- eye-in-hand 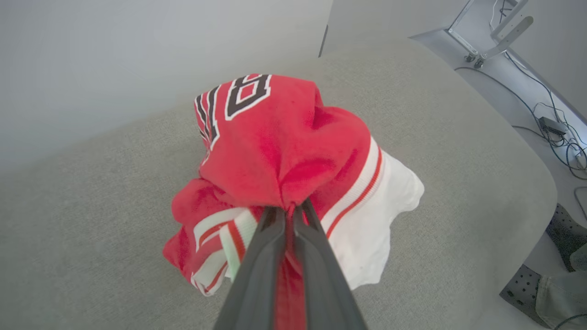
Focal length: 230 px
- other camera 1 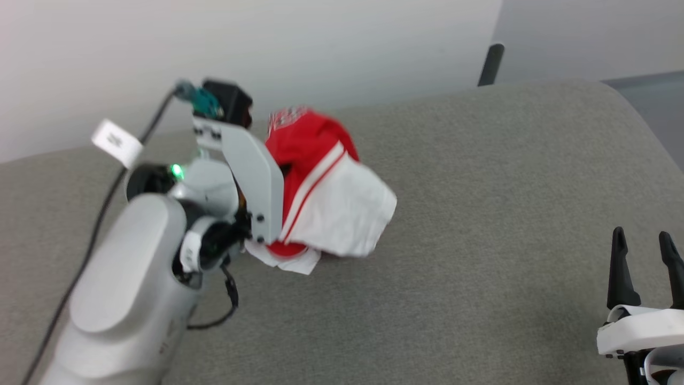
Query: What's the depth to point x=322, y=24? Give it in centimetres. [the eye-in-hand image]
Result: 57.2 cm or so.
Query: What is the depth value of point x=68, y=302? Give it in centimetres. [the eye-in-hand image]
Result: Looks like 21.6 cm.
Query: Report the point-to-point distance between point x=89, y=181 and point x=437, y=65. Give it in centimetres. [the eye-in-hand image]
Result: About 70.0 cm apart.
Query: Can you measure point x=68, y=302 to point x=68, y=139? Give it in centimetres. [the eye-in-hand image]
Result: Somewhere around 35.8 cm.
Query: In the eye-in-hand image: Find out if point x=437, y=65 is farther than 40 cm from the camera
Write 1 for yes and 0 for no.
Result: 1
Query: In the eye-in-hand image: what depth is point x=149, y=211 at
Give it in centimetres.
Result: Maybe 27.2 cm.
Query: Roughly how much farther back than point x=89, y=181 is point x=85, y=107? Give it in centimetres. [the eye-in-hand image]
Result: 11.4 cm farther.
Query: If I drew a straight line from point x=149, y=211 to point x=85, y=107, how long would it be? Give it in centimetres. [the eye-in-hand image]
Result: Roughly 29.4 cm in a straight line.
